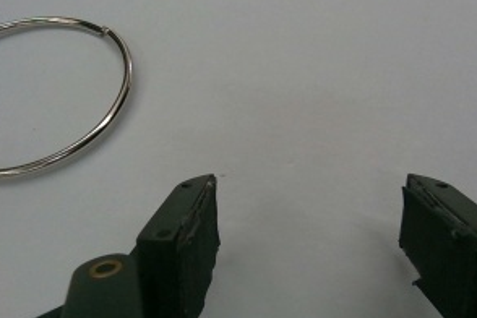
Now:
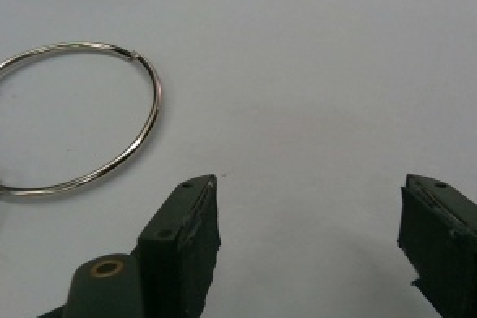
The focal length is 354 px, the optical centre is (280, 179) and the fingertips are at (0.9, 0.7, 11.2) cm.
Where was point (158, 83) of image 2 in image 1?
[129, 59]
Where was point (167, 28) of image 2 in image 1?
[140, 2]
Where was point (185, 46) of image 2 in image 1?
[159, 20]
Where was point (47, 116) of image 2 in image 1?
[13, 94]
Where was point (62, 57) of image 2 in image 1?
[28, 33]
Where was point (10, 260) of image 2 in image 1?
out of view
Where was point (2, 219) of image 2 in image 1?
out of view
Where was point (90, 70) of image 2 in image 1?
[57, 46]
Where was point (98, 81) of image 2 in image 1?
[66, 58]
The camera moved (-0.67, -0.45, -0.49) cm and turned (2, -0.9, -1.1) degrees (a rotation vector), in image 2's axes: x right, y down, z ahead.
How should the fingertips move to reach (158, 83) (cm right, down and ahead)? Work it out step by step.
In image 1: (129, 59)
Lens distortion: small
Corrected for the turn = (129, 59) rotated by (-2, 0.9, 1.1) degrees = (139, 71)
Parallax in x = 139 − 158 = -19 px
Pixels from centre = 139 − 280 = -141 px
Depth = (focal length × move right − pixels from centre × move ahead) / parallax = (354 × (-0.67) − (-141) × (-0.49)) / (-19) = (-237.18 − 69.09) / (-19) = -306.27 / (-19) = 16.1 cm
Right of the camera = (x − centre x) × depth / focal length = (158 − 280) × 16.1 / 354 = -5.5 cm
Down from the camera = (y − centre y) × depth / focal length = (83 − 179) × 16.1 / 354 = -4.4 cm
From the fingertips = (right, down, depth) − fingertips = (-5.5, -4.4, 16.1) − (0.9, 0.7, 11.2) = (-6.4, -5.1, 4.9) cm
Is that point where the fingertips would close? no
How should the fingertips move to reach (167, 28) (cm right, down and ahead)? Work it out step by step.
In image 1: (140, 2)
Lens distortion: small, but the parallax is too slight for a reliable depth
Depth ≈ 18.5 cm
Right of the camera = (x − centre x) × depth / focal length = (167 − 280) × 18.5 / 354 = -5.9 cm
Down from the camera = (y − centre y) × depth / focal length = (28 − 179) × 18.5 / 354 = -7.9 cm
From the fingertips = (right, down, depth) − fingertips = (-5.9, -7.9, 18.5) − (0.9, 0.7, 11.2) = (-6.8, -8.6, 7.3) cm
Is that point where the fingertips would close? no
